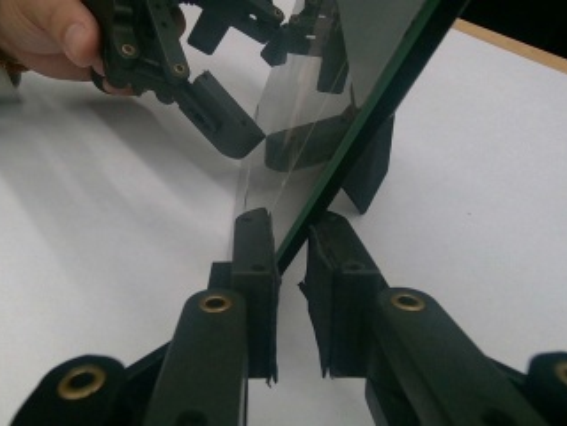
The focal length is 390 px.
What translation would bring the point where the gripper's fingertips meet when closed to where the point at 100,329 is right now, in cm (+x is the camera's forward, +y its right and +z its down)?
(5.4, -8.3, 4.6)

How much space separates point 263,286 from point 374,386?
29 millimetres

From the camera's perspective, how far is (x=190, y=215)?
21.6 cm

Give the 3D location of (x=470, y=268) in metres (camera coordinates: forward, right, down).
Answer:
(0.215, 0.100, 0.030)

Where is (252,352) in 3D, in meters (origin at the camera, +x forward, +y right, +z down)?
(0.076, -0.006, 0.028)

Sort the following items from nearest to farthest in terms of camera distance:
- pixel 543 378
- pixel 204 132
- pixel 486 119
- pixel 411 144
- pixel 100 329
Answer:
pixel 543 378
pixel 100 329
pixel 204 132
pixel 411 144
pixel 486 119

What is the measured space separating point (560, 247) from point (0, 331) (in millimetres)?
295

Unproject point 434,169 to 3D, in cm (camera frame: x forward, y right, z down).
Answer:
(26.8, 10.2, -2.9)

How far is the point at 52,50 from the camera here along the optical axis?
0.679 feet

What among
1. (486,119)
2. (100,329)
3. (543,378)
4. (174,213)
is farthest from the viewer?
(486,119)

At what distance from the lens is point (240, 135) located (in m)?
0.19

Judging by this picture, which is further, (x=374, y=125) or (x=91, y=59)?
(x=91, y=59)

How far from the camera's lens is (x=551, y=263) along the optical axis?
8.81 inches

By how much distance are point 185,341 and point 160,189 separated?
0.594ft

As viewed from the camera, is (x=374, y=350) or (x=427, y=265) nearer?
(x=374, y=350)

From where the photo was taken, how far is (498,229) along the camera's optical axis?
23.7cm

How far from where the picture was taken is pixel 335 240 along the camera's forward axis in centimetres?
8.8

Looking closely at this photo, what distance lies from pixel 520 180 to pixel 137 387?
28.3 cm

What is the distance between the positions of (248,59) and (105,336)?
0.27m

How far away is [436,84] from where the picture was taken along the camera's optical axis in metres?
0.35

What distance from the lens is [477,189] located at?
10.21 inches

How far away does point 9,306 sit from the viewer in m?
0.17

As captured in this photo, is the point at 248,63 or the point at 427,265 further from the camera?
the point at 248,63

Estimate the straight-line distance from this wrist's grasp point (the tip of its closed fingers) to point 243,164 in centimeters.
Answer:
13.8

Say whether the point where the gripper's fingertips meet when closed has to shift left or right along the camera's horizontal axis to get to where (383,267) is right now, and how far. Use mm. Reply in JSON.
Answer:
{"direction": "right", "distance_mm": 52}

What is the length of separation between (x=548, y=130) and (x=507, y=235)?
0.14m

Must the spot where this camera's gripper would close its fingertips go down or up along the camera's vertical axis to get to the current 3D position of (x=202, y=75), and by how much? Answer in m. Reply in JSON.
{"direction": "up", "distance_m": 0.074}
